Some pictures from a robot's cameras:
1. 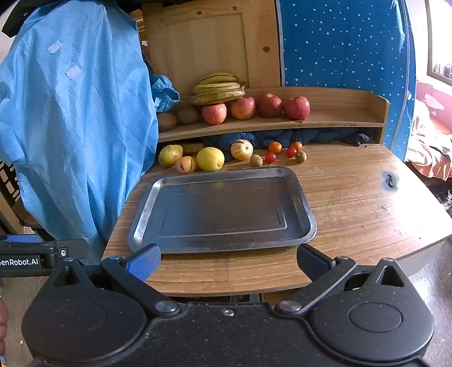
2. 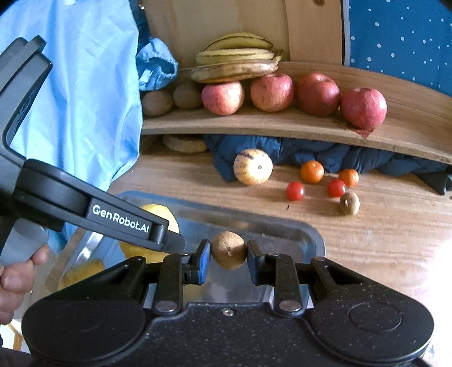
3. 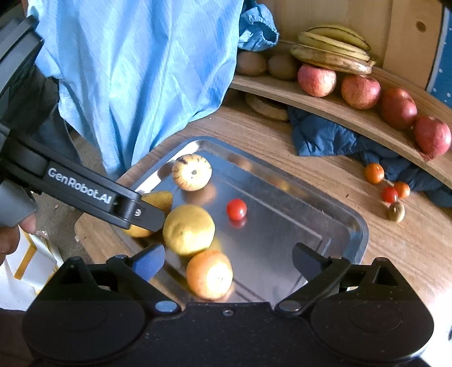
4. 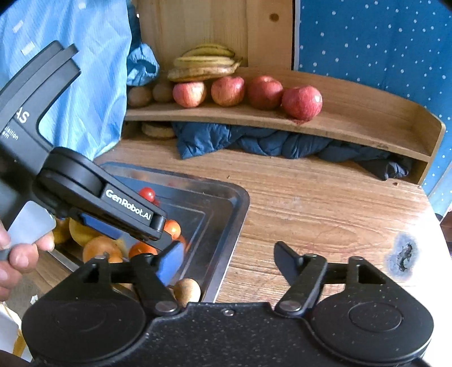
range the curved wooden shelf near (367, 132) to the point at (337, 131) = 0.069 m
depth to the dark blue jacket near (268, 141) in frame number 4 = 0.357 m
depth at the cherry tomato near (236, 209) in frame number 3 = 0.247 m
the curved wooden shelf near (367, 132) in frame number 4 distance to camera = 0.300 m
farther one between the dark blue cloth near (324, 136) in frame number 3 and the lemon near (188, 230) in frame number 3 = The dark blue cloth
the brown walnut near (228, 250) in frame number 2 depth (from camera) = 0.133 m
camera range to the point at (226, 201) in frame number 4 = 0.286 m
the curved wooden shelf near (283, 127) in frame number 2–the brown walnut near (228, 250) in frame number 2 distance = 0.199 m
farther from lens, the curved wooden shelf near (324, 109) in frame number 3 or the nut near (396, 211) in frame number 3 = The curved wooden shelf
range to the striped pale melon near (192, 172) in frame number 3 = 0.262 m
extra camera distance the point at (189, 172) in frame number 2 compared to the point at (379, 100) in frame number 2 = 0.132 m
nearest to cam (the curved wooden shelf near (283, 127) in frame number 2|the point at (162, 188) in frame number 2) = The curved wooden shelf near (283, 127) in frame number 2
